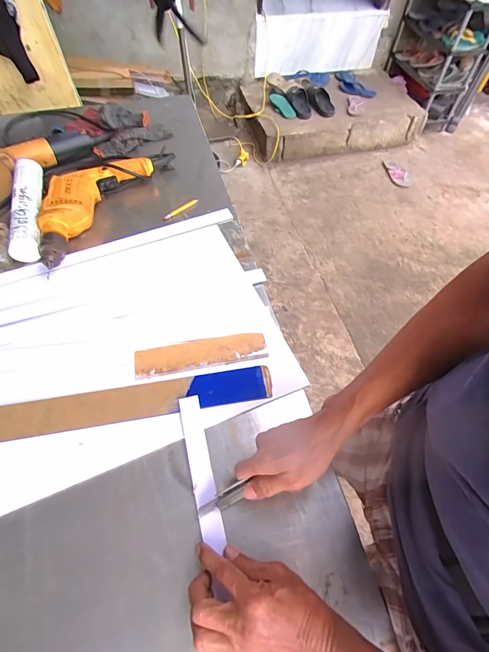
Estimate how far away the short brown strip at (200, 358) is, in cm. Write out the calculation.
Endpoints: (134, 365), (265, 342)
Actual size ≈ 20.3 cm
Apparent size = sqrt((265 - 134)^2 + (365 - 342)^2) = 133 px
Focal length ≈ 350 px
Distance from the camera = focal length * actual size / apparent size = 350 * 20.3 / 133 = 53.4 cm
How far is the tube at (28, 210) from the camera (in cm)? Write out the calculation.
Endpoints: (28, 158), (23, 263)
Actual size ≈ 19.4 cm
Apparent size = sqrt((28 - 23)^2 + (263 - 158)^2) = 105 px
Distance from the camera = focal length * actual size / apparent size = 350 * 19.4 / 105 = 64.7 cm
